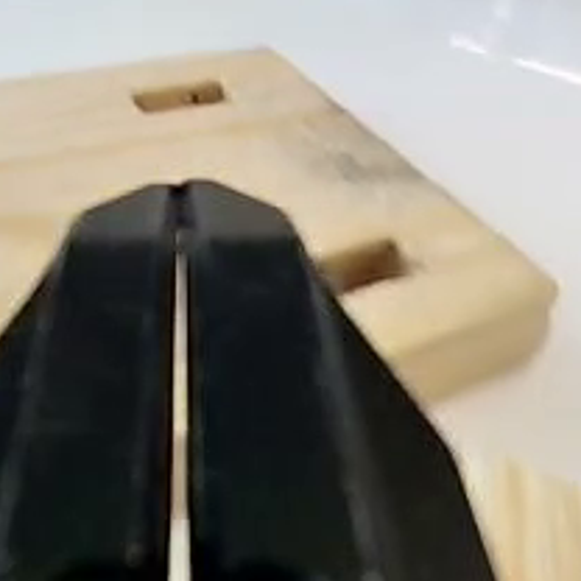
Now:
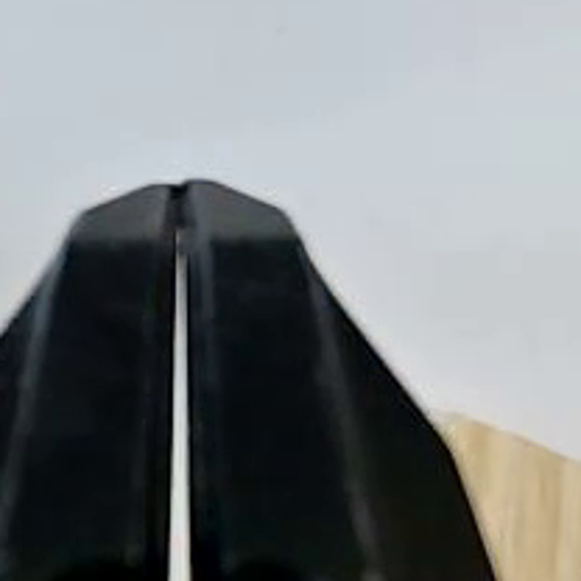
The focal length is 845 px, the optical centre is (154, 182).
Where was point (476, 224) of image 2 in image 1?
[549, 403]
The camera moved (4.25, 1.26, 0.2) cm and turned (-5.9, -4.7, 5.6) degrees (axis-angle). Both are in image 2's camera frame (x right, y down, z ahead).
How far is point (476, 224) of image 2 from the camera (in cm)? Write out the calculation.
Same point in image 1: (549, 403)
Lens distortion: small
Without the rotation = (549, 403) rotated by (5.9, 4.7, -5.6) degrees = (644, 276)
Parallax in x = 644 − 476 = 168 px
Pixels from centre = 644 − 154 = 490 px
Depth = (focal length × move right − pixels from centre × move ahead) / parallax = (845 × 4.25 − 490 × 0.2) / 168 = (3591.25 − 98) / 168 = 3493.25 / 168 = 20.8 cm
